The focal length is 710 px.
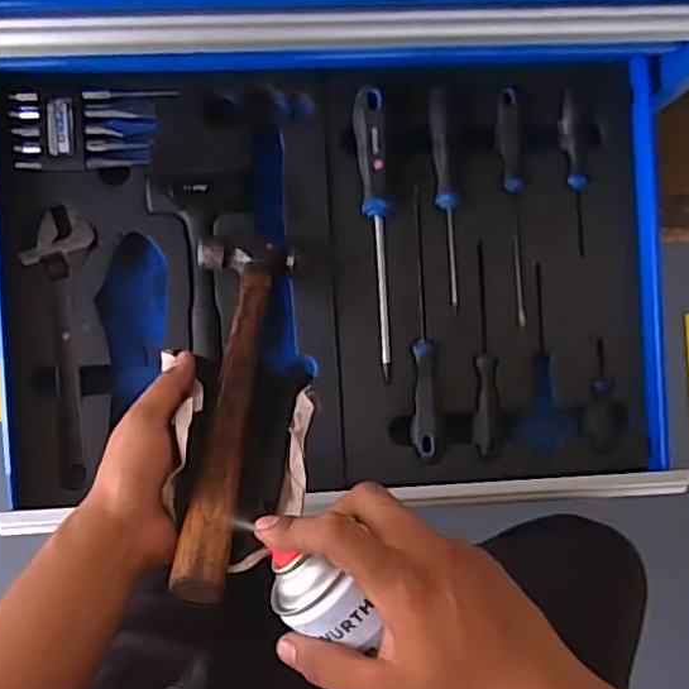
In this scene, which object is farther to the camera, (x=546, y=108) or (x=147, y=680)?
(x=546, y=108)

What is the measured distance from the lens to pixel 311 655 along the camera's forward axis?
12.98 inches

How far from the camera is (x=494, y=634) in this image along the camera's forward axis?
0.316 meters

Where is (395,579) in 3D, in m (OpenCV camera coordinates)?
(0.022, 0.108, 0.315)

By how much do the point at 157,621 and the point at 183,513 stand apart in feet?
0.463

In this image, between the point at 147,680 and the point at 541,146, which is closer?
the point at 147,680

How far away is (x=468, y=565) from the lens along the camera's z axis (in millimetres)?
335

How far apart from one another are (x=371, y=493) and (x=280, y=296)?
32.0 cm

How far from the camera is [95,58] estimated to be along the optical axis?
626 mm

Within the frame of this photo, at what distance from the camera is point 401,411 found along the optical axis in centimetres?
65.5

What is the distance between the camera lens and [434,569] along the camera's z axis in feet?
1.072

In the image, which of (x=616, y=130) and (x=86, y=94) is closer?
(x=86, y=94)

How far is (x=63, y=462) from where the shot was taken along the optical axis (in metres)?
0.590

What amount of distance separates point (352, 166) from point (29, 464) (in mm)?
389

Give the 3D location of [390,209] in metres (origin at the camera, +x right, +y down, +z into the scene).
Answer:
(0.035, -0.113, 0.669)

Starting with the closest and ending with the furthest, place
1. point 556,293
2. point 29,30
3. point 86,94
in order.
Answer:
point 29,30 < point 86,94 < point 556,293

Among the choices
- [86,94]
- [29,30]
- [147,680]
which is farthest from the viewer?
[86,94]

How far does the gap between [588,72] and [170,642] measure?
622mm

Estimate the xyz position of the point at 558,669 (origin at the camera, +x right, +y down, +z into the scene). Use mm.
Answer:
(95, 148, 317)

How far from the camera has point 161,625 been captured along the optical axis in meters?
0.504

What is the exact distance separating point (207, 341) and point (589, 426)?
0.360m

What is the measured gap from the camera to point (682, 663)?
54.60 inches

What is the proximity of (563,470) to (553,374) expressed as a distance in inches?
3.51
